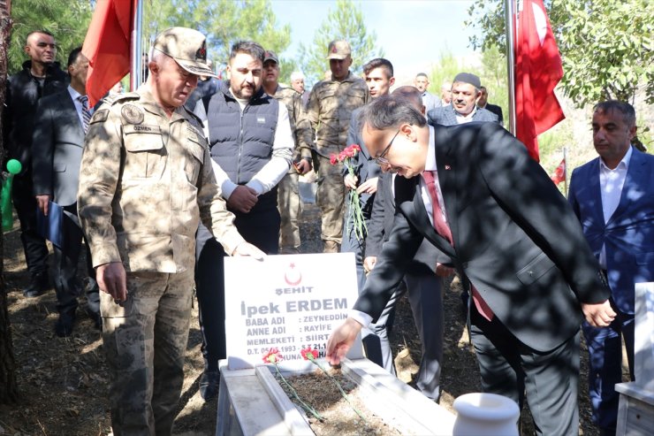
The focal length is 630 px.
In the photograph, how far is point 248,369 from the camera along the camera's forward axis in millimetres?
3279

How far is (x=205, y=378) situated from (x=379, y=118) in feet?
8.95

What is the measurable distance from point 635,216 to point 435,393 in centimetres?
175

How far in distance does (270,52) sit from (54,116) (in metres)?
2.13

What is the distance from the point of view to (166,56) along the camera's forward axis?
10.1ft

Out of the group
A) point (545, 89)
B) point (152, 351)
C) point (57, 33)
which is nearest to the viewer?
point (152, 351)

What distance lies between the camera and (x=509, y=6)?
5.85 meters

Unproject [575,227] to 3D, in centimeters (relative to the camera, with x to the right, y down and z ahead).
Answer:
(98, 4, 247)

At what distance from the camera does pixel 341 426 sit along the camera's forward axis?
8.39 ft

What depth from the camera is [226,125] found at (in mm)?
4488

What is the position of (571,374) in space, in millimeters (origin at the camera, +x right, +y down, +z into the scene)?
(1072, 686, 2756)

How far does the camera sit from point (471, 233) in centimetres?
268

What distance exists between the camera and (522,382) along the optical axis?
126 inches

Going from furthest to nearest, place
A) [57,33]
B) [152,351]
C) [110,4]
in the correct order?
[57,33]
[110,4]
[152,351]

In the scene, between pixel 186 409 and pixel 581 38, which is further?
pixel 581 38

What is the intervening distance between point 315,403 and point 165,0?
30.6 m

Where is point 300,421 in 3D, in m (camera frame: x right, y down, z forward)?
(-0.10, 0.76, 2.36)

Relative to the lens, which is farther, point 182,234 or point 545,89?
point 545,89

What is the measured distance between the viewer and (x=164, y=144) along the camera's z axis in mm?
3135

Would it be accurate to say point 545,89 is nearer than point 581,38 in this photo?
Yes

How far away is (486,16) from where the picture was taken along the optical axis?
12938 mm

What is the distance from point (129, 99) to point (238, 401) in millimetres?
1549

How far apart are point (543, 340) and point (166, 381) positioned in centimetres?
195
